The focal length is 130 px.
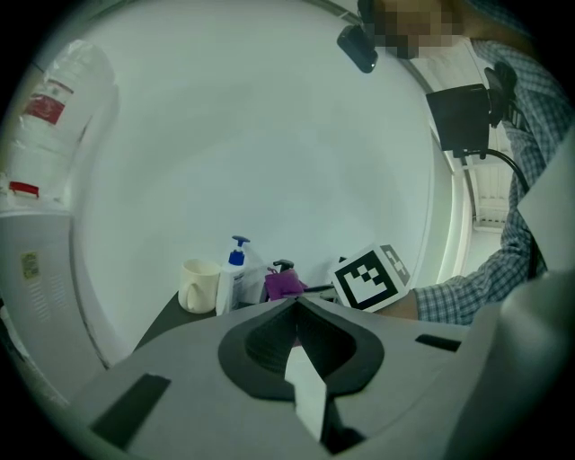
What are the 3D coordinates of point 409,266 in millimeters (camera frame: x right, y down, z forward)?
(620, 189, 559)

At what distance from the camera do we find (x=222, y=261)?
0.990 feet

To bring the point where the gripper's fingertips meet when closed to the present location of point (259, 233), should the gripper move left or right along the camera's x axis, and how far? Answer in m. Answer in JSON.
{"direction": "left", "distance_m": 0.081}

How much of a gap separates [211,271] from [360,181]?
492mm

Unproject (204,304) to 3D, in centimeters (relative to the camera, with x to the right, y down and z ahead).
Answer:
(-16.9, 14.7, 22.3)

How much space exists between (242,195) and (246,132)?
0.528ft

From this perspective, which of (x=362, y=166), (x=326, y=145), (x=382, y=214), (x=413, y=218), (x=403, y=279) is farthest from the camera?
(x=413, y=218)

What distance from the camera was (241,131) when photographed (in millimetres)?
280

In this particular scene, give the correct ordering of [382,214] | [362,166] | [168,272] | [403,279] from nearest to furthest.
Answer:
[403,279], [168,272], [362,166], [382,214]

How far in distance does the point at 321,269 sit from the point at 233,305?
251 mm

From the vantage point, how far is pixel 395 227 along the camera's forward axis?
0.48m

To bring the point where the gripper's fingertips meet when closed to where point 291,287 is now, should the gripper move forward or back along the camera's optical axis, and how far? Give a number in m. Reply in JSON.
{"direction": "forward", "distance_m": 0.122}

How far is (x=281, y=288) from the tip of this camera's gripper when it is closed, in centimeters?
13.9

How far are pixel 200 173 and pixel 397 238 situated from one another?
2.373 feet

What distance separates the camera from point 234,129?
0.27 metres

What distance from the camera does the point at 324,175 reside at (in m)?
0.36

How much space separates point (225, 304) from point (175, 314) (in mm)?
108

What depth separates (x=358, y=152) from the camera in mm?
388

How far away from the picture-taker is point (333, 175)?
0.37 meters

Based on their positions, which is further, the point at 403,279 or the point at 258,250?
the point at 258,250

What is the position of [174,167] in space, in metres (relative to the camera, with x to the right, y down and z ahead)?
(-0.267, -0.145, 0.243)

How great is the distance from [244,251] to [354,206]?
1.132ft

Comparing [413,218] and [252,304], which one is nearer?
[252,304]

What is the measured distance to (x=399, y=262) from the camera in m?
0.14

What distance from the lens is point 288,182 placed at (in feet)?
1.08

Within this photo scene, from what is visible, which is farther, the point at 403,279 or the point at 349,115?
the point at 349,115

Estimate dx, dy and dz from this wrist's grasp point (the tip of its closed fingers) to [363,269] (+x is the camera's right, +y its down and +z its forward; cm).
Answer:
(7.1, -1.1, 2.2)
